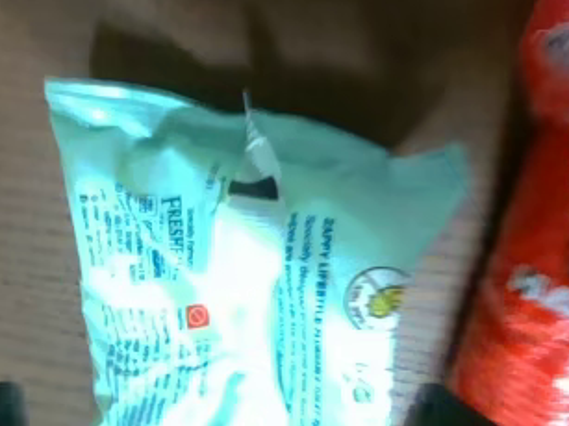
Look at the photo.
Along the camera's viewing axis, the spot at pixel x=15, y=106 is 5.3 in out.
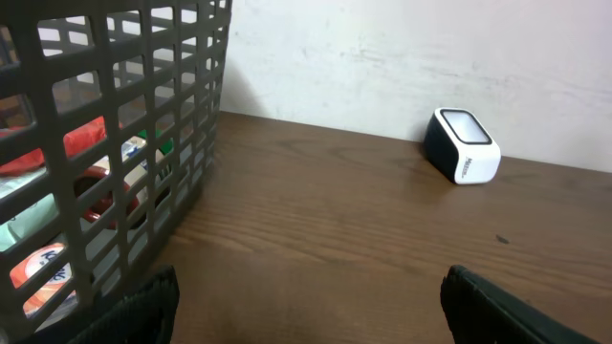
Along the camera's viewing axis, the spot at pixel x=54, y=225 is 5.4 in out.
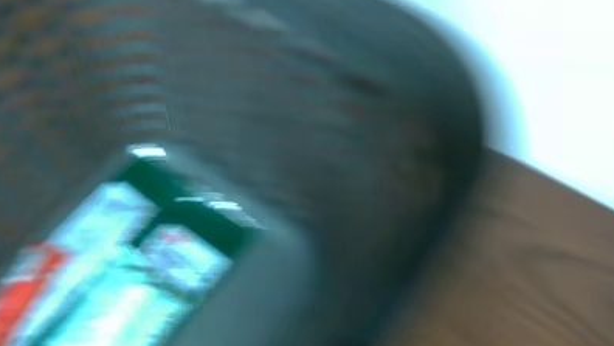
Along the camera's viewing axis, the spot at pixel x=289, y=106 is 13.4 in out.
